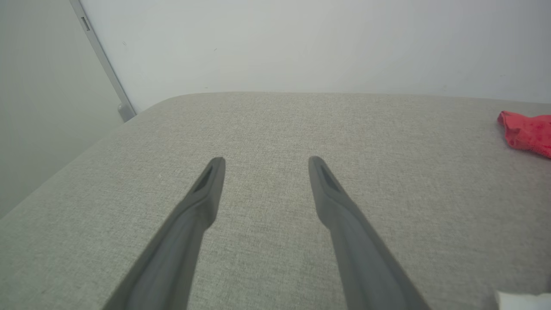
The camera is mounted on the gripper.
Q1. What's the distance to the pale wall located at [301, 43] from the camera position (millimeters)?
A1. I'd say 518 mm.

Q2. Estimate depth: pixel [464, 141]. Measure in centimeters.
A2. I'd say 22.4 cm.

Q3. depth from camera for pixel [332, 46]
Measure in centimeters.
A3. 50.5 cm, roughly.

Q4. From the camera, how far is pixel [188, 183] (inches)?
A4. 8.6 in from the camera.

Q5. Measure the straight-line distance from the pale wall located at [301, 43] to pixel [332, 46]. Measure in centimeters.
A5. They're about 7.6 cm apart.

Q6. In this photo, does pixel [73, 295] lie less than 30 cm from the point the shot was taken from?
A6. Yep.

